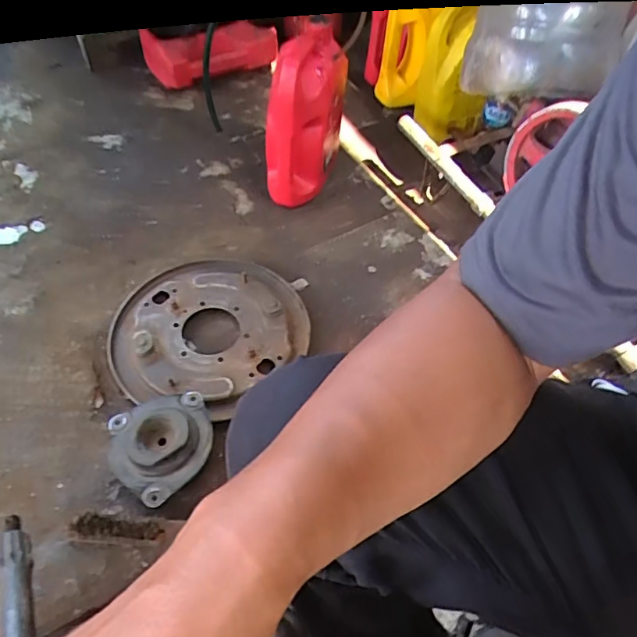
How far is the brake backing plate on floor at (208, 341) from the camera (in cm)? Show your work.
Endpoints: (106, 340), (310, 340)
Real size ≈ 32.8 cm
Size in the image = 310 − 106 = 204 px
Focal length ≈ 530 px
Depth = focal length × real size / size in the image = 530 × 32.8 / 204 = 85.2 cm
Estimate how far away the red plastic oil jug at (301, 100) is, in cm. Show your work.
Endpoints: (316, 16), (292, 208)
Real size ≈ 36.3 cm
Size in the image = √((316 − 292)² + (208 − 16)²) = 193 px
Depth = focal length × real size / size in the image = 530 × 36.3 / 193 = 99.7 cm
